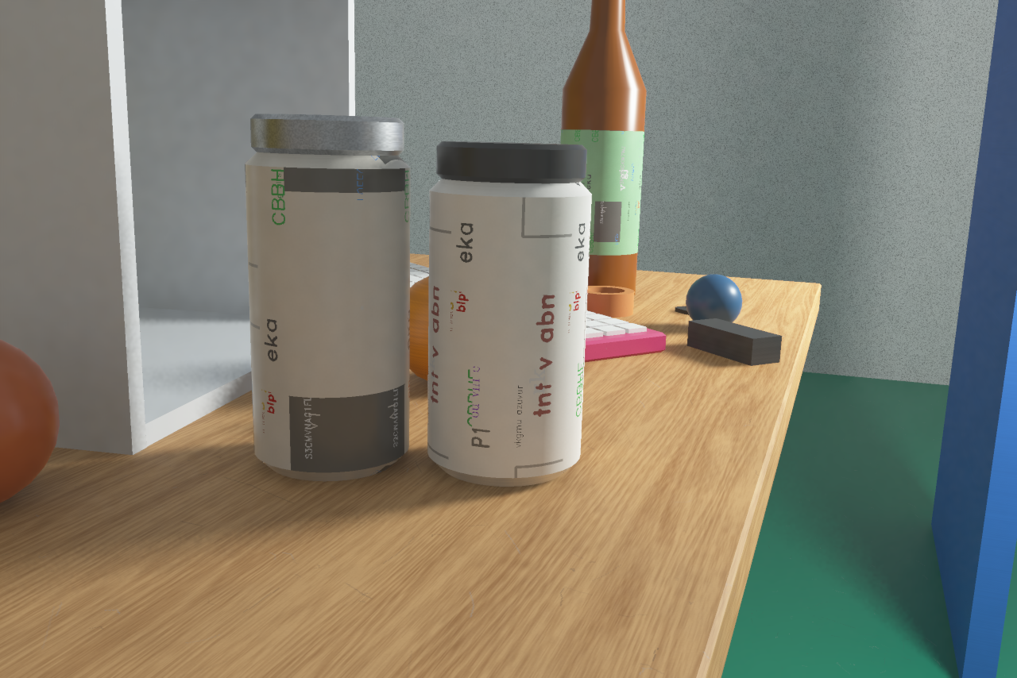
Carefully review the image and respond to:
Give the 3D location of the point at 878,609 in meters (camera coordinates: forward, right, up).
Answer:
(1.802, 0.707, -0.517)

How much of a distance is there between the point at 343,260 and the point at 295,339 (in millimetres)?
38

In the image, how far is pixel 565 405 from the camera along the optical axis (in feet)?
1.28

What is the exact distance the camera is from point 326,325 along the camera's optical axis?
37.4 cm

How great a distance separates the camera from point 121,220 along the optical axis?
1.309 ft

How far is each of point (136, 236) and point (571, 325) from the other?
17.11 inches

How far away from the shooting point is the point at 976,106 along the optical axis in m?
3.31

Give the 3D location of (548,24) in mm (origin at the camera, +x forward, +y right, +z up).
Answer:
(3702, 157, 1237)

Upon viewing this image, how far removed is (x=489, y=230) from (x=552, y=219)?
0.082 ft

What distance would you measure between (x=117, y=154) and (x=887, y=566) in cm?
194.4

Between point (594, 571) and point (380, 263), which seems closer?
point (594, 571)

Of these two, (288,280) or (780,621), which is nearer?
(288,280)

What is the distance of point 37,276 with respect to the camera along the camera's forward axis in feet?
1.35

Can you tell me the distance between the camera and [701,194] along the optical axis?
3.65 m

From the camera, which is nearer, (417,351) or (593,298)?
(417,351)

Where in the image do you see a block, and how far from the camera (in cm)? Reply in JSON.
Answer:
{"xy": [734, 341], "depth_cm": 62.8}

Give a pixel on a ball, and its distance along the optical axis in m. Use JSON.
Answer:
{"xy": [713, 298], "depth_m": 0.709}

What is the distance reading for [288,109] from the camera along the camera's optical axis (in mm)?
649

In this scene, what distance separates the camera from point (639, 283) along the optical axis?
95.6cm
